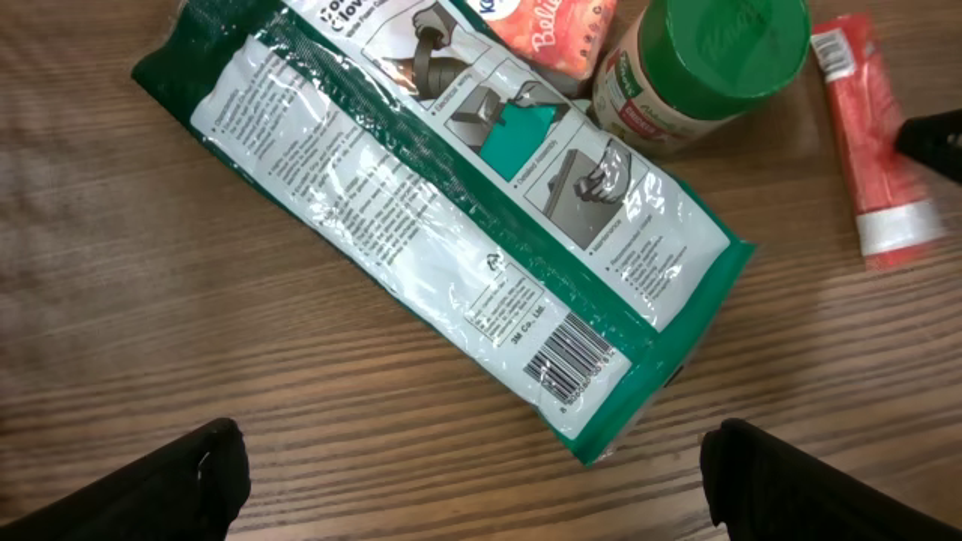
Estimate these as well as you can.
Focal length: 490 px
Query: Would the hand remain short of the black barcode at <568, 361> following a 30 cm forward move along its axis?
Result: no
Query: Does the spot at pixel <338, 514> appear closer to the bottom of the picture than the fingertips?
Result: Yes.
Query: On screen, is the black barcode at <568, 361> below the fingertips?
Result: No.
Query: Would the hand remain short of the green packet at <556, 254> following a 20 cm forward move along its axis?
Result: no
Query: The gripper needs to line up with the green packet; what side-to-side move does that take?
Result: Probably 3.5 cm right.
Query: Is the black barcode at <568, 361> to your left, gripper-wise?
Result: no
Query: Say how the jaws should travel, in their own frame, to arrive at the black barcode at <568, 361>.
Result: Move 4.2 cm right, 6.8 cm down and 11.8 cm forward.
